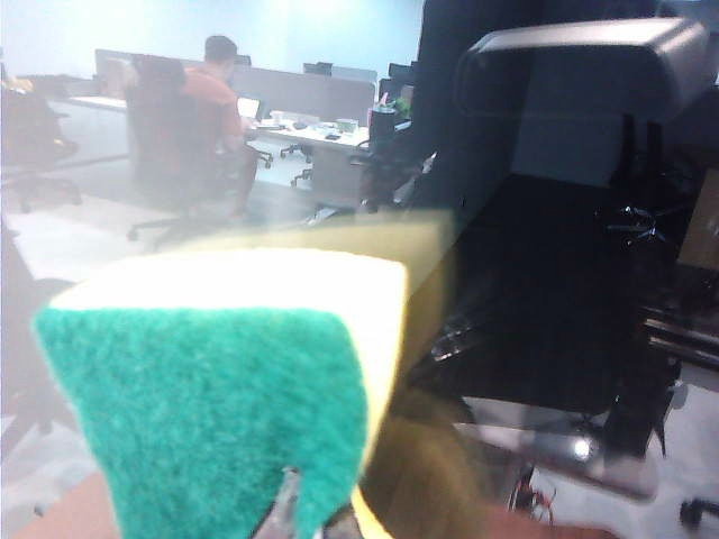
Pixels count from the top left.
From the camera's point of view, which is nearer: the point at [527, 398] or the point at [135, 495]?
The point at [135, 495] is in front.
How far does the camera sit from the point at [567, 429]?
The depth is 82.4cm.
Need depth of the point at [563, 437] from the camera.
It's about 80.6cm away.
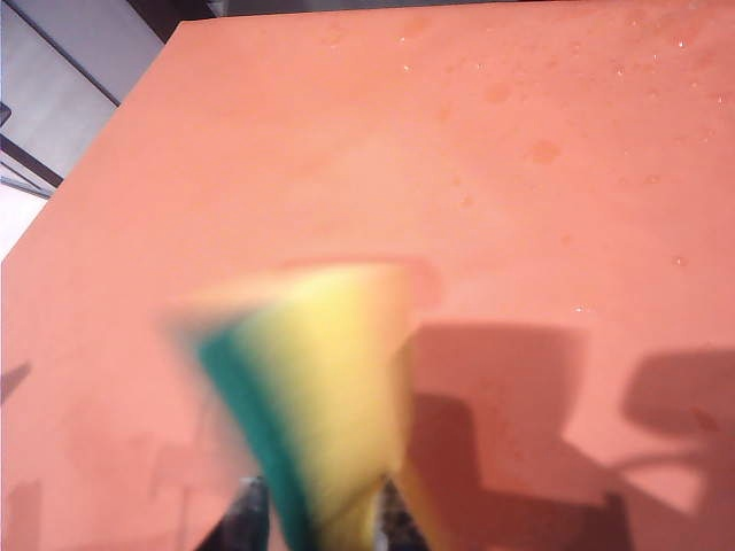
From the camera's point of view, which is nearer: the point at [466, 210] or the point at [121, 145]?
The point at [466, 210] is in front.
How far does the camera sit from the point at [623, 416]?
The depth is 18.6cm.
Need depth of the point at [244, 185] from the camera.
It's about 33.5cm away.
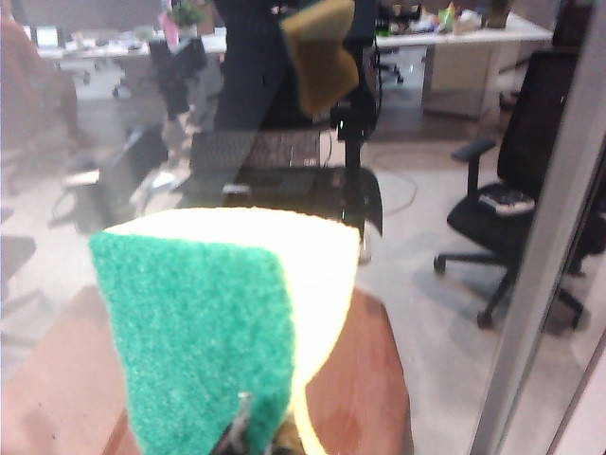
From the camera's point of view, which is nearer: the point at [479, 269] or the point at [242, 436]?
The point at [242, 436] is in front.
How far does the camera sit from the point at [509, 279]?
The depth is 190.0cm.
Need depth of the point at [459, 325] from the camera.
It's about 184.2cm away.
